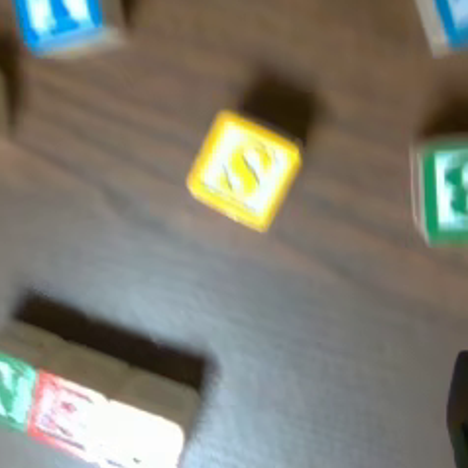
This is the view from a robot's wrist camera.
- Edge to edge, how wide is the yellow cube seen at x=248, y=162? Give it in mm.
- approx. 31 mm
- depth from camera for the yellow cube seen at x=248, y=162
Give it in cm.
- approx. 21.4 cm
